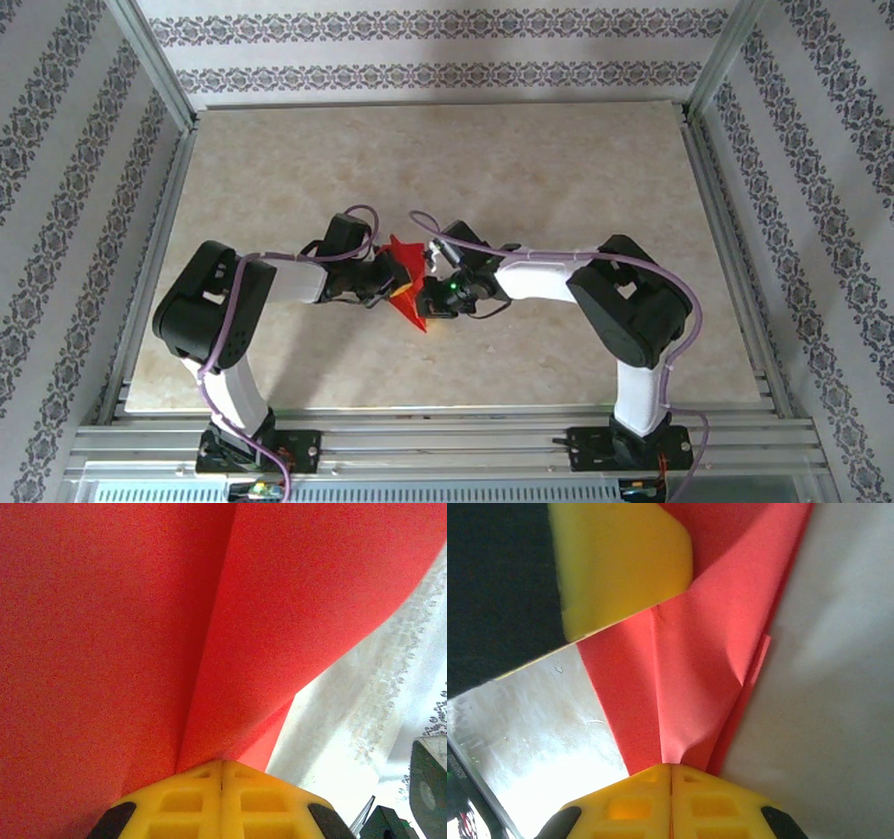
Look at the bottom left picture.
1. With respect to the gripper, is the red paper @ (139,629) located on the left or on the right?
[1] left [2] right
1
